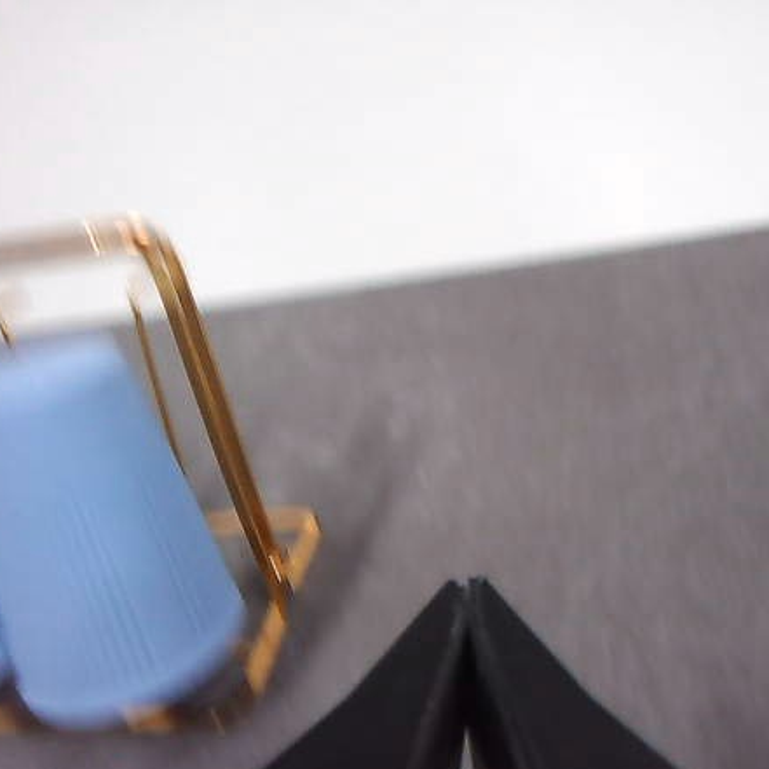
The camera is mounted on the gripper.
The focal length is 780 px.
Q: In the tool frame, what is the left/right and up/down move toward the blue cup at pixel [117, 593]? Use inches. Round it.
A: 4 left, then 3 down
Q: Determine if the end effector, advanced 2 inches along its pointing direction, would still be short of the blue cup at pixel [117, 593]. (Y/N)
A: Y
